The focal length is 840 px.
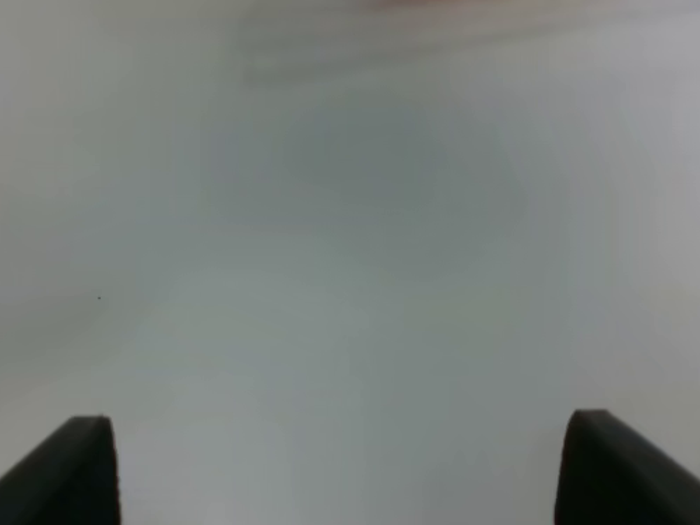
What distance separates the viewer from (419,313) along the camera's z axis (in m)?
0.414

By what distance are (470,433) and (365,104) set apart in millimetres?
205

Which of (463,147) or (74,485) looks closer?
(74,485)

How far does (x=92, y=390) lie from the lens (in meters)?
0.378

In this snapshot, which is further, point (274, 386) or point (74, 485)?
point (274, 386)

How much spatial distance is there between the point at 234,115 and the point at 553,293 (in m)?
0.200

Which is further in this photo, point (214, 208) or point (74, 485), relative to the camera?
point (214, 208)

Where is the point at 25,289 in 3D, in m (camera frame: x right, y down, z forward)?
(-0.156, 0.013, 0.405)

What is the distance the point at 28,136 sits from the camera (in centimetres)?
45.5

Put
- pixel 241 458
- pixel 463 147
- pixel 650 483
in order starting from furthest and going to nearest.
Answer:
pixel 463 147 > pixel 241 458 > pixel 650 483

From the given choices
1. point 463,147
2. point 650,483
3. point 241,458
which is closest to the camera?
point 650,483

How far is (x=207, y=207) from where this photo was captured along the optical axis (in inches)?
17.34

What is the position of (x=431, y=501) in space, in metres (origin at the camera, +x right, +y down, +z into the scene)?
(0.034, 0.101, 0.359)

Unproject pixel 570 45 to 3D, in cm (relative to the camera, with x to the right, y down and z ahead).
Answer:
(13.5, -13.3, 52.9)

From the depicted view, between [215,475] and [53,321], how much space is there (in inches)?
4.33

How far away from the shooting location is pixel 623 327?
416mm

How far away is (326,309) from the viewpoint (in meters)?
0.411

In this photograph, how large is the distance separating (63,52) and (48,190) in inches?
3.92

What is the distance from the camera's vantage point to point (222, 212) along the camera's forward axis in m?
0.439

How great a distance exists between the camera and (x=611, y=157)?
0.480 meters

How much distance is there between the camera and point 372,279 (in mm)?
423

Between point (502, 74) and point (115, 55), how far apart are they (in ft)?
0.747

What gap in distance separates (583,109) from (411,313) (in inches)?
6.94
